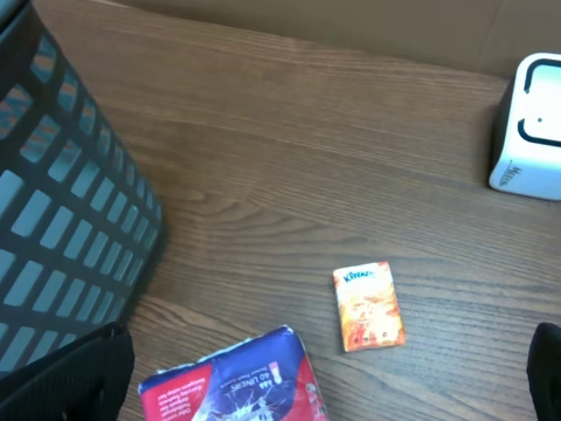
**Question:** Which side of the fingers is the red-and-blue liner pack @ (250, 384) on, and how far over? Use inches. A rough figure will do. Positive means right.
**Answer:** -2

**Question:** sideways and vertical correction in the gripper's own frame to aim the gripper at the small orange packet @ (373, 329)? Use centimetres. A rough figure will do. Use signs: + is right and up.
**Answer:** 4, -17

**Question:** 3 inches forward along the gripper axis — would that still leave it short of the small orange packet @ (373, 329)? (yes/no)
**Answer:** Yes.

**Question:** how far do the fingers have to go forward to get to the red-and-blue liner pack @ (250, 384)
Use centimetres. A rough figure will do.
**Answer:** 13

